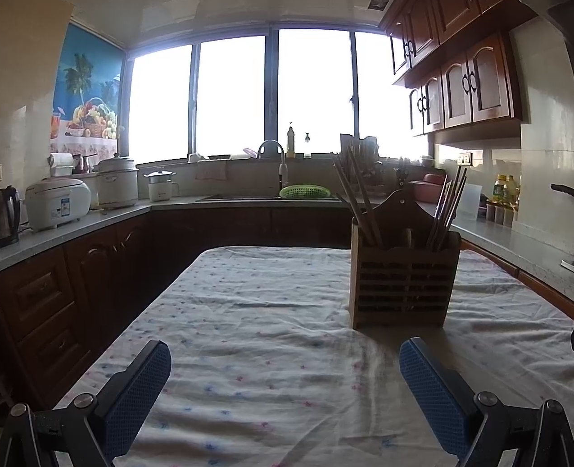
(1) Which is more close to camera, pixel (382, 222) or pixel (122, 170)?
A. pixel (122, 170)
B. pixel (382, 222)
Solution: B
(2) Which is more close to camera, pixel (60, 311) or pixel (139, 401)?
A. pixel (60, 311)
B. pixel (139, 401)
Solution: B
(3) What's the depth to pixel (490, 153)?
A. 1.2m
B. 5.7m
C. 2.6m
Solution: A
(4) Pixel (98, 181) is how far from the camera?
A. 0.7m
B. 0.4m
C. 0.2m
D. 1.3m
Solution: D
